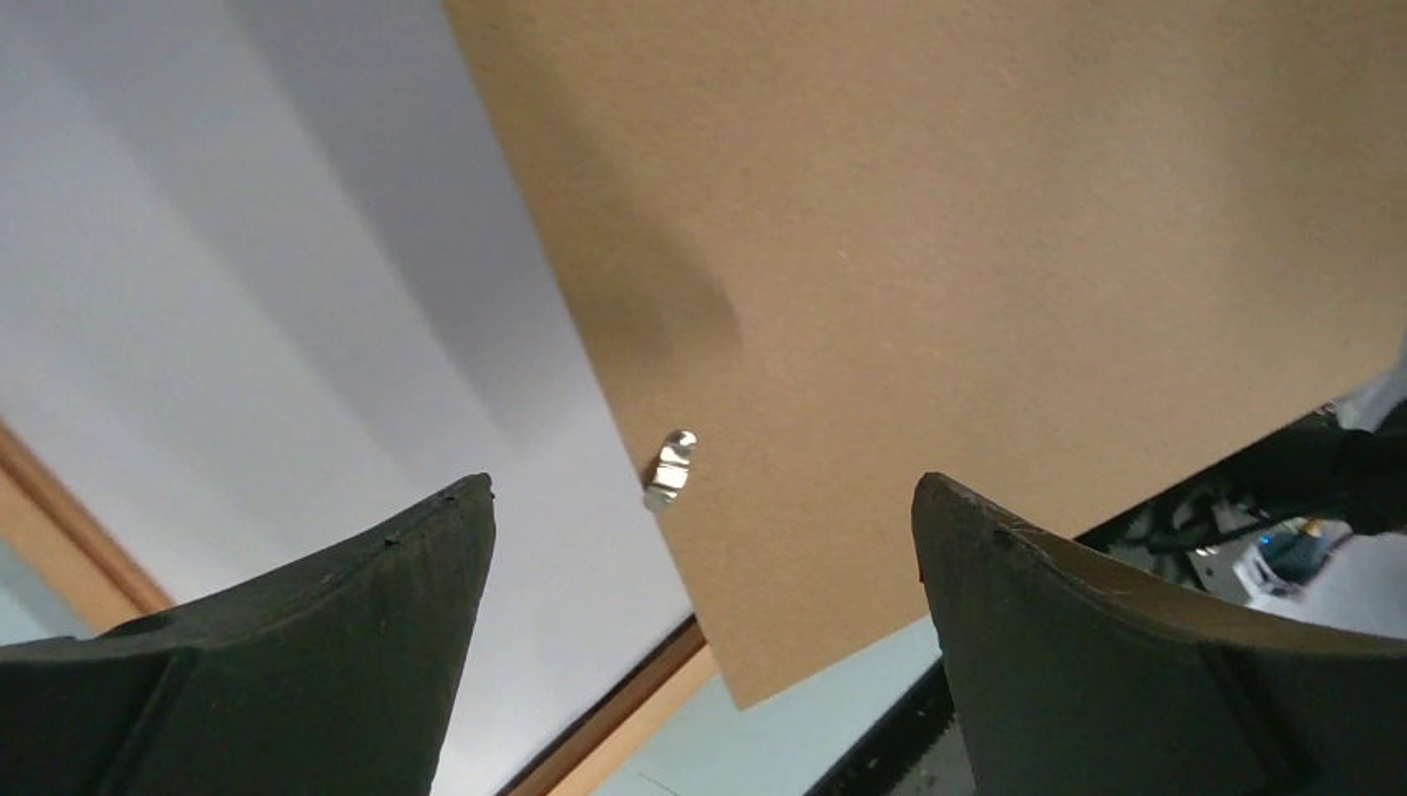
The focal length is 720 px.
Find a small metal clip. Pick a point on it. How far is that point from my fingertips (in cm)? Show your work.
Where the fingertips would meet: at (700, 490), depth ~ 14.9 cm
Small metal clip: at (669, 465), depth ~ 18.9 cm
Forward = object depth - fingertip depth = 18.9 - 14.9 = 4.0 cm
Right of the fingertips ~ -0.9 cm
Down from the fingertips ~ -0.2 cm
Straight-line distance = sqrt(forward**2 + right**2 + down**2) = sqrt(4.0**2 + (-0.9)**2 + (-0.2)**2) = 4.1 cm
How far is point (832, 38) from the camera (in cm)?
16.0
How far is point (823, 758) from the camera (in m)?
0.389
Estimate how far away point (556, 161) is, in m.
0.150
